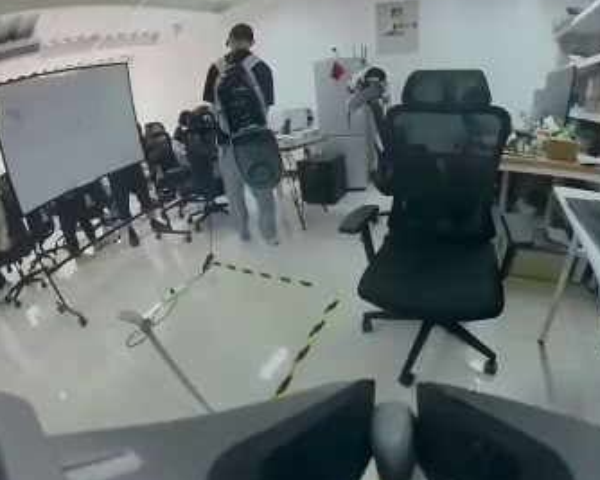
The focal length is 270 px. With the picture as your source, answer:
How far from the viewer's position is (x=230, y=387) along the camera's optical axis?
47.19 inches

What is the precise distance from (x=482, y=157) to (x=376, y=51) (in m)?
2.61

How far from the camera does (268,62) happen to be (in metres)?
3.62

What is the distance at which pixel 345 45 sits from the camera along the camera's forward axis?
9.555 ft

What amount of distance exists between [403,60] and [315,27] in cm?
127.0

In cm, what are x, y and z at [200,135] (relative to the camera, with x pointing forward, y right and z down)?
(266.4, -99.7, -98.8)

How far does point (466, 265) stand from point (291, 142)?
2.12 meters

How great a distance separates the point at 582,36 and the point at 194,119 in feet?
12.57

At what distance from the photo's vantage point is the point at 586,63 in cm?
103.9

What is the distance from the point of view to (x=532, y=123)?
50.71 inches

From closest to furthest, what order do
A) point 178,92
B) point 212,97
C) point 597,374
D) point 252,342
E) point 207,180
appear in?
point 597,374, point 252,342, point 212,97, point 207,180, point 178,92

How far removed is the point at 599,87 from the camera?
0.96 metres

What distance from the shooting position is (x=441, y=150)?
3.173ft

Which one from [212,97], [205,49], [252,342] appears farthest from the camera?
[205,49]

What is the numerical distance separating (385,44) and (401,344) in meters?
3.13

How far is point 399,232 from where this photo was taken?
1179 mm

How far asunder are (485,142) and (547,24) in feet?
8.56

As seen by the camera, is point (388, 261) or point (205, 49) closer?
point (388, 261)

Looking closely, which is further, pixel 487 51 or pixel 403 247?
pixel 487 51

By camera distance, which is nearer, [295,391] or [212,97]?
[295,391]

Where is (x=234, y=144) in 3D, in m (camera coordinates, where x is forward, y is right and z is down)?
(1.838, -0.451, -0.621)

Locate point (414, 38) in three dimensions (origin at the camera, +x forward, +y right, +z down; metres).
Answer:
(2.425, 1.074, -2.252)

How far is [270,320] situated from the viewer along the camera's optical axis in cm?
154.6
